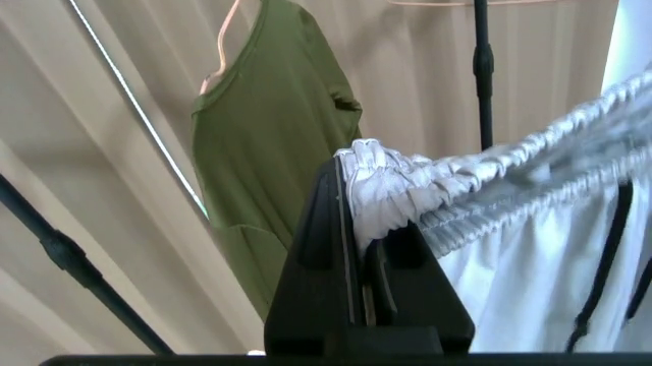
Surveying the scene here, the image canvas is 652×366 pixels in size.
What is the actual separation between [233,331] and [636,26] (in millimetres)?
1418

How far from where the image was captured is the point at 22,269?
60.6 centimetres

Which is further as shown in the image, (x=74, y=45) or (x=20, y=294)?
(x=20, y=294)

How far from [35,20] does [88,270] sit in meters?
0.351

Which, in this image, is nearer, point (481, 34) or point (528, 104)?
point (481, 34)

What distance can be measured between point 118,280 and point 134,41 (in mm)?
472

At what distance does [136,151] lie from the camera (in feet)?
1.894

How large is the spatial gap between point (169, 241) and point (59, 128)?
28.9cm

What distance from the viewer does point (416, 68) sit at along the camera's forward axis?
2.411ft

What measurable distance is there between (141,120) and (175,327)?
0.523 m

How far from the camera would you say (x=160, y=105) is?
0.558m

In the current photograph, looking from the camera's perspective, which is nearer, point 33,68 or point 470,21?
point 33,68

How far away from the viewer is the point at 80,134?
21.17 inches

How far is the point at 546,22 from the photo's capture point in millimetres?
815

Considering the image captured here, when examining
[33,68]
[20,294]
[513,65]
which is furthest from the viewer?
[513,65]

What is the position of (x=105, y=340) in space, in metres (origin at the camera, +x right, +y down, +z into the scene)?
(-0.501, 0.370, 0.747)

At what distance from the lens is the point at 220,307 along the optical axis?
2.735 feet

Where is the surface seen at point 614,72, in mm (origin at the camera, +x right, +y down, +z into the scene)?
(908, -335, 1008)

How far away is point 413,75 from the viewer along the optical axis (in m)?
0.741

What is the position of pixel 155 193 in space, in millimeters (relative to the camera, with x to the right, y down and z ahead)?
(-320, 25, 627)

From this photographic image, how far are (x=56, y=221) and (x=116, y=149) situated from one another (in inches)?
6.74

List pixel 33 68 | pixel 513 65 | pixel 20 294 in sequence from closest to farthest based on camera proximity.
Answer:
pixel 33 68 < pixel 20 294 < pixel 513 65

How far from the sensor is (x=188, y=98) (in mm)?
577
